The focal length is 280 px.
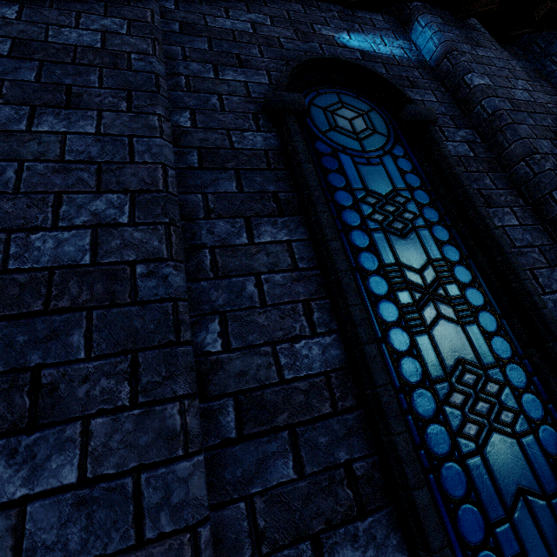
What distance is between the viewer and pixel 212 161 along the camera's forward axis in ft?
5.85

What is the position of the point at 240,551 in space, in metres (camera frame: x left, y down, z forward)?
(0.14, 0.98, 1.00)

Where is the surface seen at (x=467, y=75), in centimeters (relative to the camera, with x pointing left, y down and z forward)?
(-189, -203, 279)

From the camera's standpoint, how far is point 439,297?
1755 mm

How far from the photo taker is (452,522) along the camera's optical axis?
1222 mm

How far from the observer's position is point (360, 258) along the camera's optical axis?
5.73ft

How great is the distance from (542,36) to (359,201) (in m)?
4.53

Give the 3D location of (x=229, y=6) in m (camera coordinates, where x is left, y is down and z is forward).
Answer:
(0.47, -2.63, 2.69)

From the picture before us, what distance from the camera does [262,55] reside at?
2.45 metres

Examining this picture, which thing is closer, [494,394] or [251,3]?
[494,394]

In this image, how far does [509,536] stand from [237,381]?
1.41 meters

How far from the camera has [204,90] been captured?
207 cm

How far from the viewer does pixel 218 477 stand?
3.55 ft

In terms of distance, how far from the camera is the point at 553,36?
3715 mm

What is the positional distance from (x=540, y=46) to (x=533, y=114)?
2.34 meters

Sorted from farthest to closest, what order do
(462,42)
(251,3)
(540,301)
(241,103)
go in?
(462,42) → (251,3) → (241,103) → (540,301)

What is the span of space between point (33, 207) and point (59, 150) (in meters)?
0.34

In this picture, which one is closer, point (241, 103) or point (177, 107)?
point (177, 107)

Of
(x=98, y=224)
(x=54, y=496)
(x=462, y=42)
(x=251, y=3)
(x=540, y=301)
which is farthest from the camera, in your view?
(x=462, y=42)

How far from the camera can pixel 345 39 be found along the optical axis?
2.94 metres

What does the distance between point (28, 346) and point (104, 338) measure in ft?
0.76

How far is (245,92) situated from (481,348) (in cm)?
242

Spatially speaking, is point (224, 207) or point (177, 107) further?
point (177, 107)
